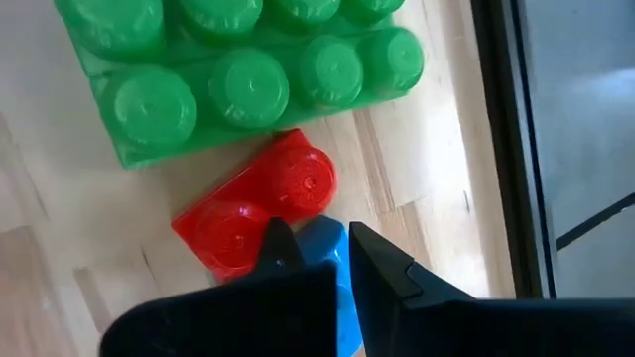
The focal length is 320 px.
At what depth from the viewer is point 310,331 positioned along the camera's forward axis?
0.056 meters

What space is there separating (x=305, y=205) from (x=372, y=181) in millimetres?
61

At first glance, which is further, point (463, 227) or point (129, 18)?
point (463, 227)

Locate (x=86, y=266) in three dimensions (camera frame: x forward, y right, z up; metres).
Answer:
(0.123, -0.092, -0.034)

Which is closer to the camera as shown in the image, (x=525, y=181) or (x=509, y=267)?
(x=525, y=181)

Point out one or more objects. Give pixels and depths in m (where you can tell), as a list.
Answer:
- small blue block [332, 256]
- larger green block [238, 73]: 0.105 m

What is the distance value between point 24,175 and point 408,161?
170mm

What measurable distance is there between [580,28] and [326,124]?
2.145 meters

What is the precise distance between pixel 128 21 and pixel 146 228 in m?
0.078

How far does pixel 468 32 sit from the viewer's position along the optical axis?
19.4cm

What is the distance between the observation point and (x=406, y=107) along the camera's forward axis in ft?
0.588

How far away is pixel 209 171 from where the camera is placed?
0.456 feet

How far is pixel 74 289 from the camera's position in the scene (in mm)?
122

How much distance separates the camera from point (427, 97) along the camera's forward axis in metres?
0.185

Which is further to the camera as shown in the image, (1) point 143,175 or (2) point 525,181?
(2) point 525,181

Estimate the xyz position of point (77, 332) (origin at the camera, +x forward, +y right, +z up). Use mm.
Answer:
(123, -95, -60)

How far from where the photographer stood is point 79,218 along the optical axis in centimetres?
12.1

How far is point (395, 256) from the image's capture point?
0.266ft
